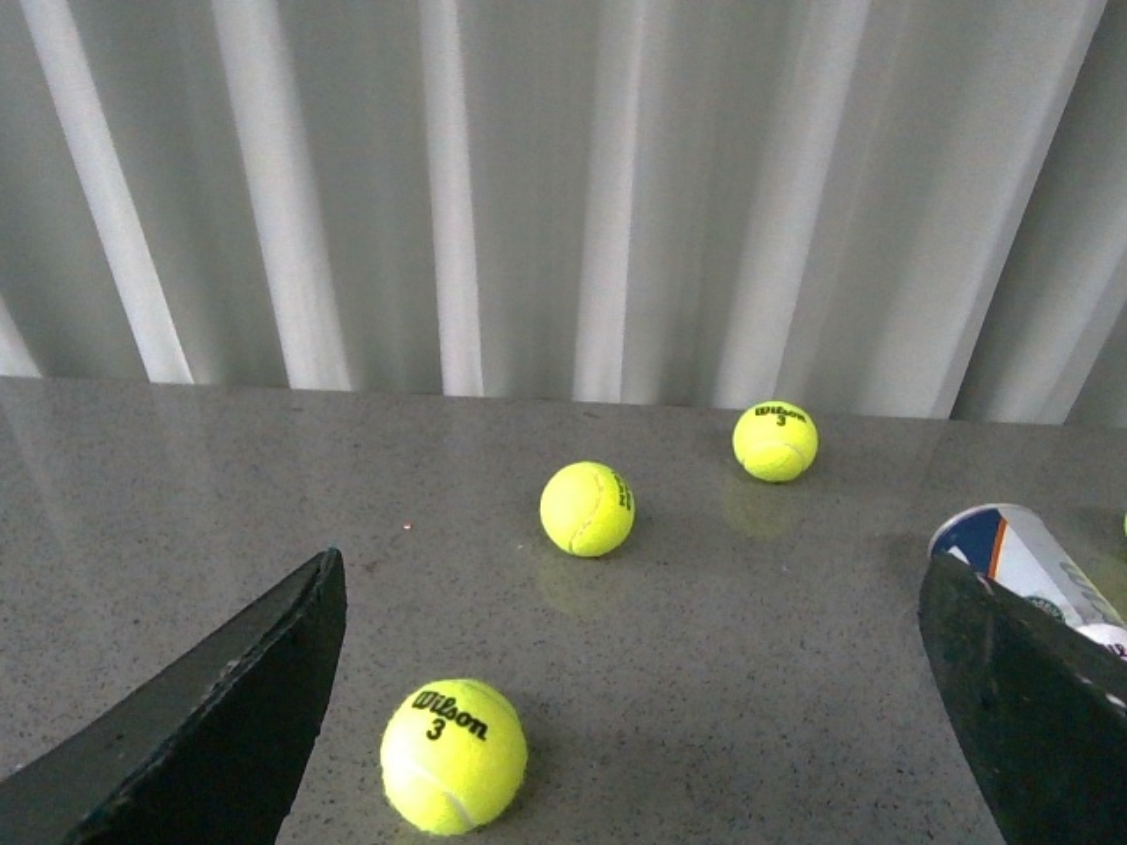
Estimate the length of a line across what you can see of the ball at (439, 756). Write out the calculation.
Real size ≈ 6.6 cm
Opposite edges: (381, 756), (525, 756)
Size in the image = 525 - 381 = 144 px
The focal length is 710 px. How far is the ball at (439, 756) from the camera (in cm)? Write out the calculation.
Depth = focal length · real size / size in the image = 710 · 6.6 / 144 = 32.5 cm
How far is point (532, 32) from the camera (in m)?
0.540
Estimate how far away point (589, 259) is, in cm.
63.5
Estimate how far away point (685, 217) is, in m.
0.619
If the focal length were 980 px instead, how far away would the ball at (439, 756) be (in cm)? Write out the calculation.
Depth = focal length · real size / size in the image = 980 · 6.6 / 144 = 44.9 cm
